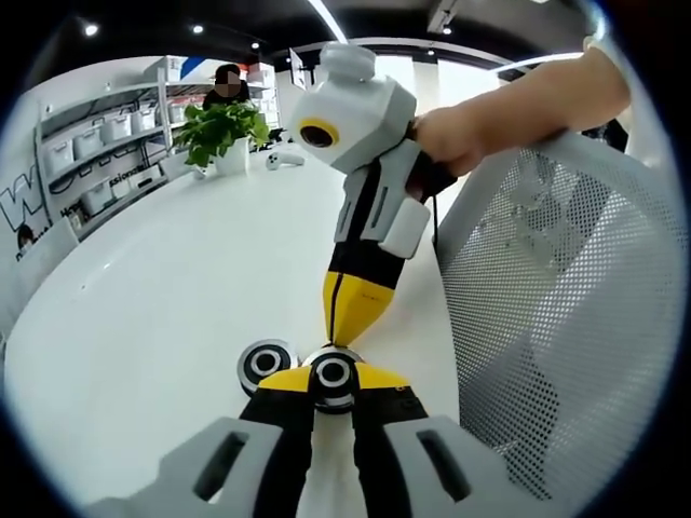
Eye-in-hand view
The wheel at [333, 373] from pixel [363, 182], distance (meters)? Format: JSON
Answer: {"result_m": 0.133}
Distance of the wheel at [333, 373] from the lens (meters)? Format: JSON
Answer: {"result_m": 0.126}
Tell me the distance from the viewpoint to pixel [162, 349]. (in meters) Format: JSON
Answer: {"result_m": 0.152}
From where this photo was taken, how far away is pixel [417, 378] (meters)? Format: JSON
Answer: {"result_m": 0.134}
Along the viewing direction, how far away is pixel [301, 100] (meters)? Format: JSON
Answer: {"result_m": 0.114}
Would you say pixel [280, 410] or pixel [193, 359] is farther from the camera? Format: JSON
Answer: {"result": "pixel [193, 359]"}
